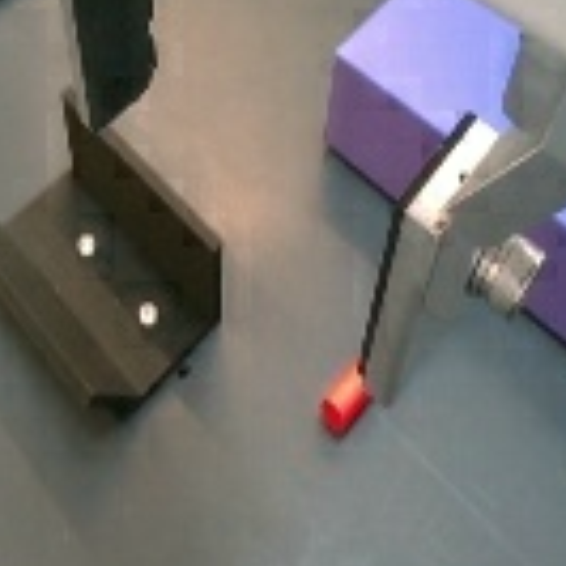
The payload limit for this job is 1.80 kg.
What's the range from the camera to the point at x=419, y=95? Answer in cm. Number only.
37.2

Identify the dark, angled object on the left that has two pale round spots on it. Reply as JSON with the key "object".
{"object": "dark bracket-like piece"}

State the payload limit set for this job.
1.80 kg

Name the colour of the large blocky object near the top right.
Purple

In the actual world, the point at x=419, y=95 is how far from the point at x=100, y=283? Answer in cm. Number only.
18.7

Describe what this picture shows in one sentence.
A grey surface holds a dark angled bracket-like piece with two pale round spots, a small red cylindrical object beside a metal gripper-like part, and purple blocky shapes on the right.

